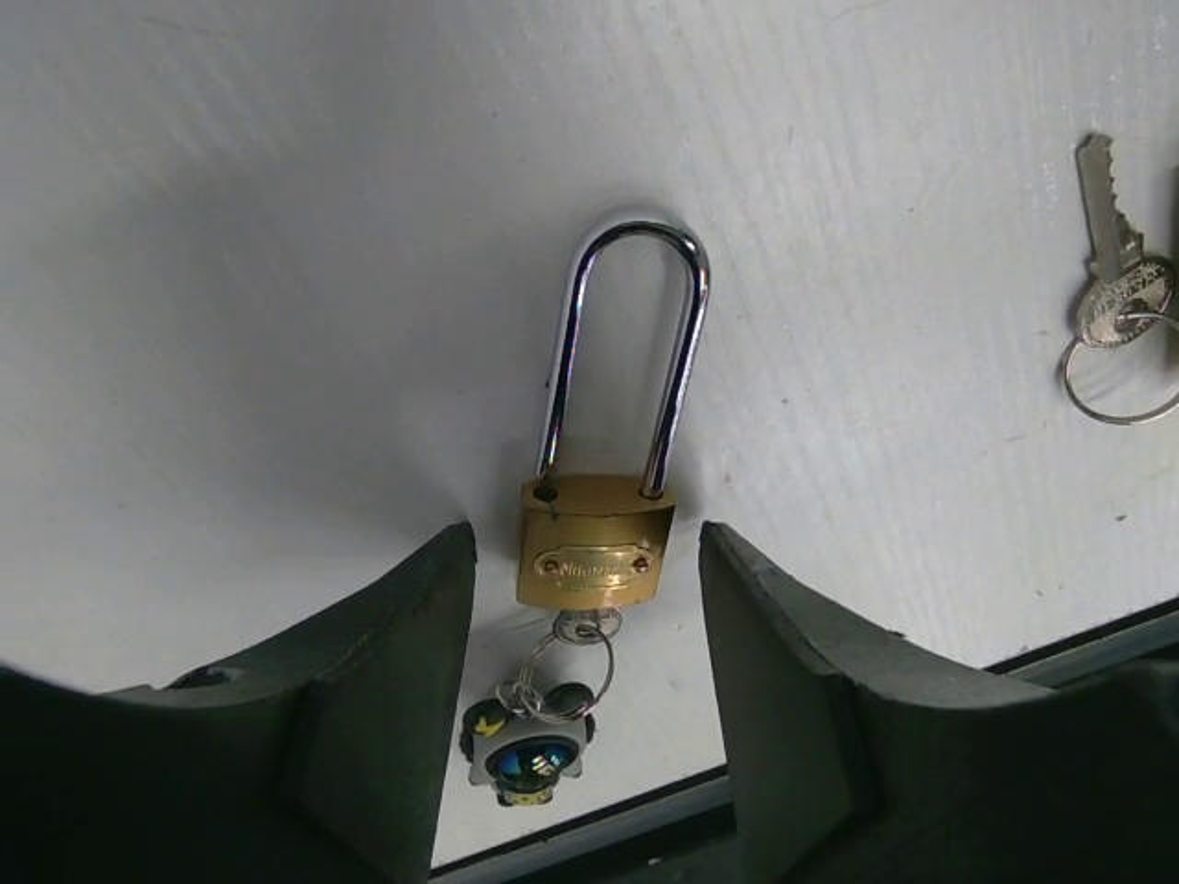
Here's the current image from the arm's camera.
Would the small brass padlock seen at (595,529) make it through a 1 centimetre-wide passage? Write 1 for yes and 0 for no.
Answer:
0
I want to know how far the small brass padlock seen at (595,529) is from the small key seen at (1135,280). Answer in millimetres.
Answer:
They're about 110 millimetres apart.
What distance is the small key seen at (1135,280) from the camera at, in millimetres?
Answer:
Somewhere near 132 millimetres.
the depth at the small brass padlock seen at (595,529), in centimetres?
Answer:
The depth is 13.6 centimetres.
